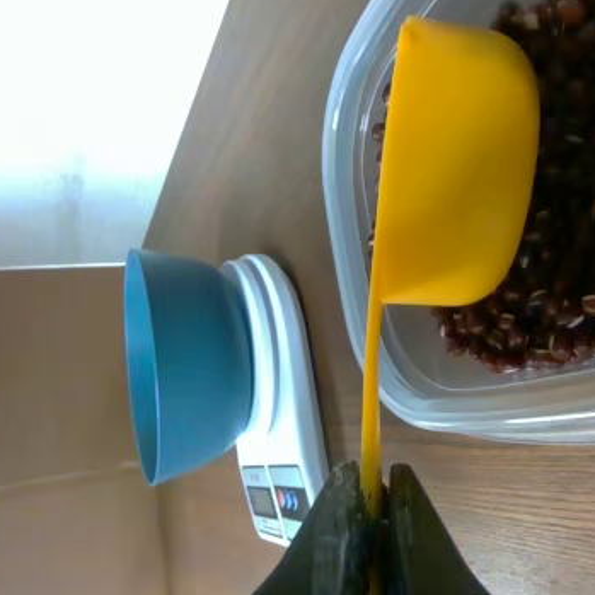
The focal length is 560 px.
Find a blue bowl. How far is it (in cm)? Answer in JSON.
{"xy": [188, 336], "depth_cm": 34.3}
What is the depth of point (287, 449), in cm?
36.9
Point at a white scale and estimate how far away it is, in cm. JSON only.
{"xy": [278, 447], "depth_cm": 38.4}
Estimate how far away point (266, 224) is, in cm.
45.7
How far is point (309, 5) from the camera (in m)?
0.37
